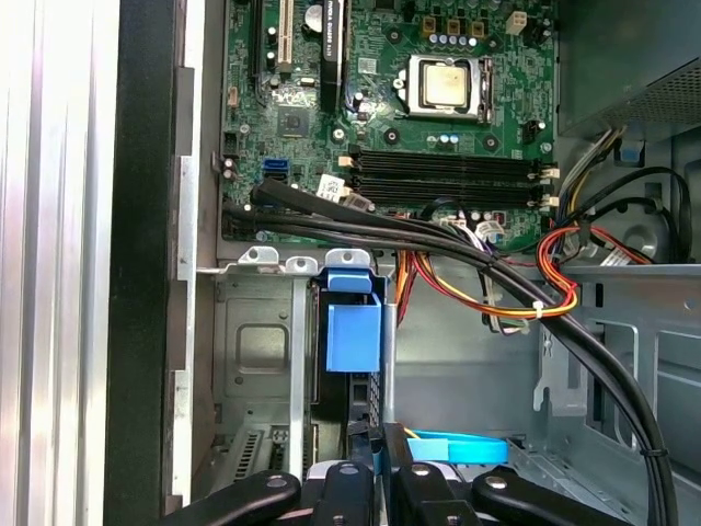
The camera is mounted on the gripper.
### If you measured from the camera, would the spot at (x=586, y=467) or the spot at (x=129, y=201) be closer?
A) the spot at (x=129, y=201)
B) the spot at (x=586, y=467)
A)

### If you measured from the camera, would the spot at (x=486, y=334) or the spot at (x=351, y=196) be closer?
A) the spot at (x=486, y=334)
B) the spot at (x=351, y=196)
B)

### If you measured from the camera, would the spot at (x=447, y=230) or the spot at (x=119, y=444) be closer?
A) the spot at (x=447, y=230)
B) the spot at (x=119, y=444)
B)

